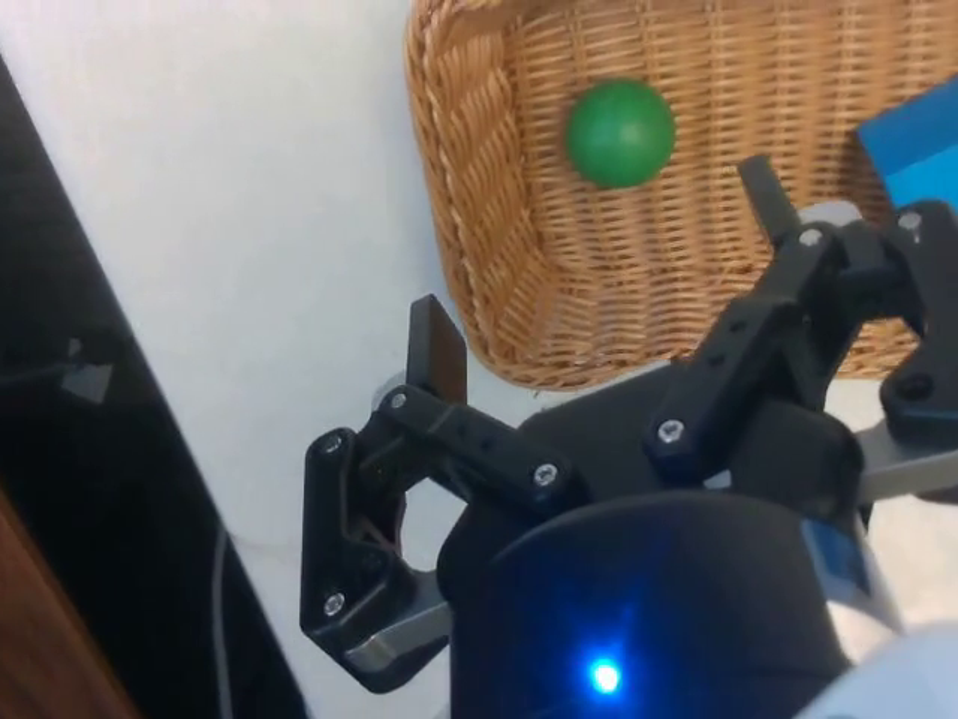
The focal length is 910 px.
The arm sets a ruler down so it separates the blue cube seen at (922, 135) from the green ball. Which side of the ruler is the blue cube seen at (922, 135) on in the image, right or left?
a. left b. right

b

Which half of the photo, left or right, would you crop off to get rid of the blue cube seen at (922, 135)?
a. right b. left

a

